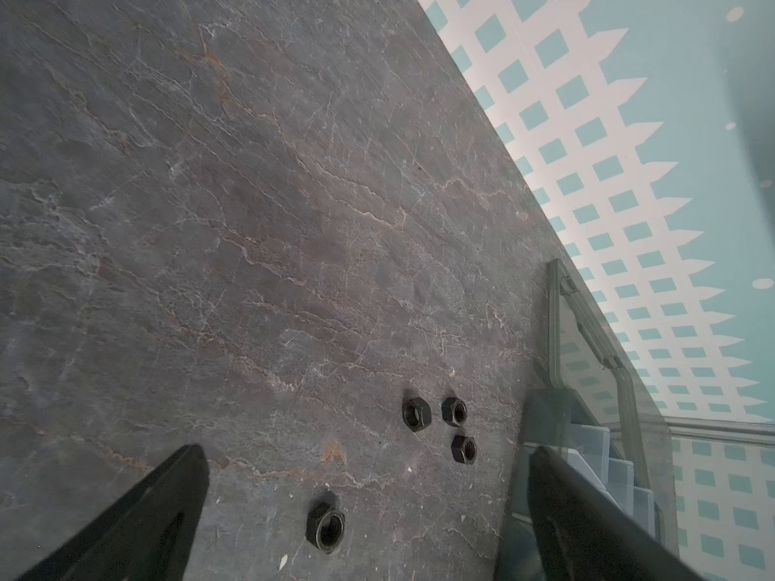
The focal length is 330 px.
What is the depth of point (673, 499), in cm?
65.0
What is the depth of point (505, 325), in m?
0.381
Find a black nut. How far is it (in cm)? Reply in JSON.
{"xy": [326, 519], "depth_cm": 20.0}
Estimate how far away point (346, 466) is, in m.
0.221
